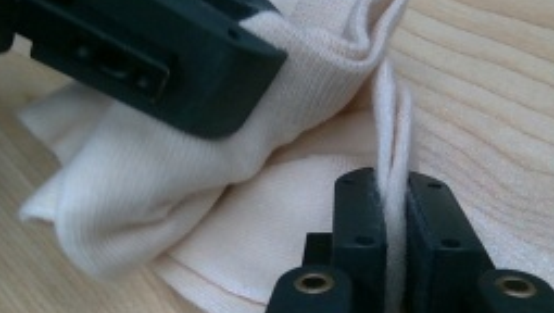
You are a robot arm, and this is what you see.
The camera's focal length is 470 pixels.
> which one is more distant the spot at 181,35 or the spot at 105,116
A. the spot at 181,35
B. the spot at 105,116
B
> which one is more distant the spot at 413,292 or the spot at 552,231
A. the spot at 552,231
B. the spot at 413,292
A
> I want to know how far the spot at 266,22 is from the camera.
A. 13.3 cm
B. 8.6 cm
B
